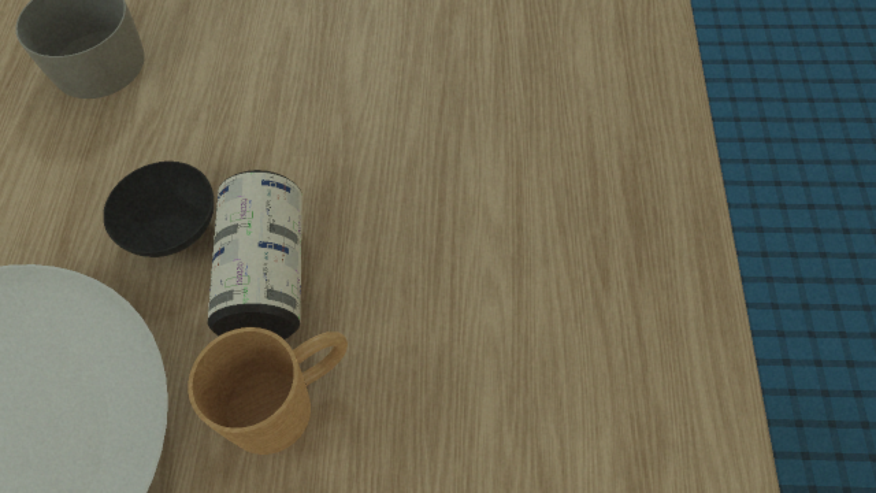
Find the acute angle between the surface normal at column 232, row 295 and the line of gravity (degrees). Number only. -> 15
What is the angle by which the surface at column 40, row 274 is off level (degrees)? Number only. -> 37
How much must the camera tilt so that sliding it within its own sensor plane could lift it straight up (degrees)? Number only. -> 60
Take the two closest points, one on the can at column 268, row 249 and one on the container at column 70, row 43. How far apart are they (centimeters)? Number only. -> 18.9
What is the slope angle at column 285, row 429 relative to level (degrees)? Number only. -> 86
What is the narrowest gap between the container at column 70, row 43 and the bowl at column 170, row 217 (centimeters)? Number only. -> 12.2
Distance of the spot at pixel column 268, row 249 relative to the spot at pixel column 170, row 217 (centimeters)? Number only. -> 13.7
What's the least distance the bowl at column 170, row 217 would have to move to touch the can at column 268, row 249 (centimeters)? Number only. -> 0.6
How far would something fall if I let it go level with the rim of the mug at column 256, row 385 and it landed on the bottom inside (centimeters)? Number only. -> 6.5
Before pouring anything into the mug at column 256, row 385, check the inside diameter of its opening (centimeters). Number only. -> 6.6
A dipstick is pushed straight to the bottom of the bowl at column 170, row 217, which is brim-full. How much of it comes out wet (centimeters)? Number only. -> 2.9
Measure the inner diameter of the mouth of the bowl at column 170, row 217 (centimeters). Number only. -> 8.6
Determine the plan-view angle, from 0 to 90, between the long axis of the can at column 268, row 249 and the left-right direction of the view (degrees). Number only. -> 86
